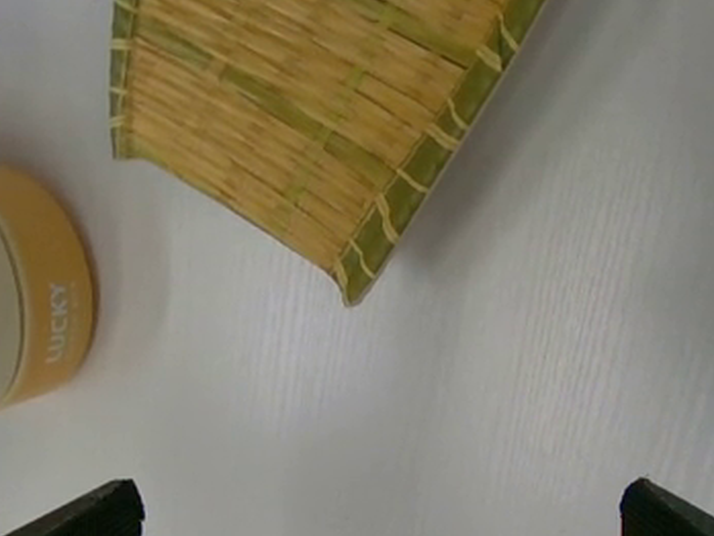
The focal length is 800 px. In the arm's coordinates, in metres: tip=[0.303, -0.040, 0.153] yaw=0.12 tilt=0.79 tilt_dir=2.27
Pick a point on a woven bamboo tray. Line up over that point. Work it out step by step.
Woven bamboo tray: pixel (316, 43)
Going straight down, the gripper lands at: (583, 365)
Offset right in the image ≈ -0.095 m
Offset up in the image ≈ 0.106 m
Image right, in the arm's axes = (cos(yaw), sin(yaw)) = (cos(0.12), sin(0.12)) = (0.993, 0.120)
Image up, in the arm's axes = (-sin(yaw), cos(yaw)) = (-0.120, 0.993)
Move = offset right × image right + offset up × image up = -0.095 × (0.993, 0.120) + 0.106 × (-0.120, 0.993) = (-0.107, 0.094) m
Goal = tip + move = (0.303, -0.040) + (-0.107, 0.094) = (0.196, 0.054) m
Length of the move = √((-0.107)² + 0.094²) = 0.142 m
Lined up to begin with (within 0.02 m)? 0.142 ≥ 0.02, so no
